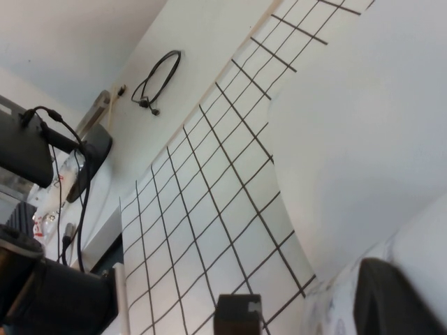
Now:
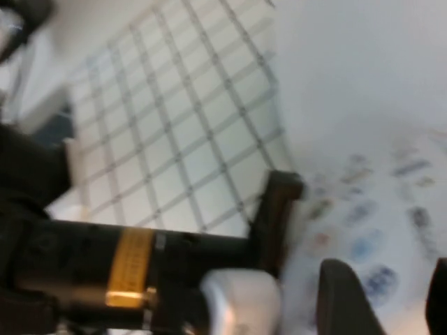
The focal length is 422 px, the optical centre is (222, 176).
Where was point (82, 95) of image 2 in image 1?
[131, 218]
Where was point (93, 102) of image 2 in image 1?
[139, 224]
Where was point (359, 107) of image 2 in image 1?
[359, 194]
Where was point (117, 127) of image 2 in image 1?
[156, 246]
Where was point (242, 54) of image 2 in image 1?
[257, 154]
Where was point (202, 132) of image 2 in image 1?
[226, 241]
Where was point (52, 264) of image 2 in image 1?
moved
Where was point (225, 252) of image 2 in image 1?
moved
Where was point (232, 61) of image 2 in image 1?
[249, 163]
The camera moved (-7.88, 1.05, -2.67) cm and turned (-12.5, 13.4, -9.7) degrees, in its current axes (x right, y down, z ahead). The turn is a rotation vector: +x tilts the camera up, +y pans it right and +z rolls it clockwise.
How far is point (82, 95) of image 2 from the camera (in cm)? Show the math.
Same point in image 1: (131, 218)
Lens distortion: small
With the camera's turn undone = (131, 218) rotated by (12.5, -13.4, 9.7) degrees = (21, 99)
Disparity in x = 21 - 82 = -61 px
Pixels from centre = 21 - 222 = -201 px
Depth = (focal length · move right - pixels from centre · move ahead) / disparity = (422 · (-7.88) - (-201) · (-2.67)) / (-61) = (-3325.36 - 536.67) / (-61) = -3862.03 / (-61) = 63.3 cm
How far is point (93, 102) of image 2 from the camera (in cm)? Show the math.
Same point in image 1: (139, 224)
Lens distortion: small
With the camera's turn undone = (139, 224) rotated by (12.5, -13.4, 9.7) degrees = (30, 107)
Disparity in x = 30 - 93 = -63 px
Pixels from centre = 30 - 222 = -192 px
Depth = (focal length · move right - pixels from centre · move ahead) / disparity = (422 · (-7.88) - (-192) · (-2.67)) / (-63) = (-3325.36 - 512.64) / (-63) = -3838 / (-63) = 60.9 cm
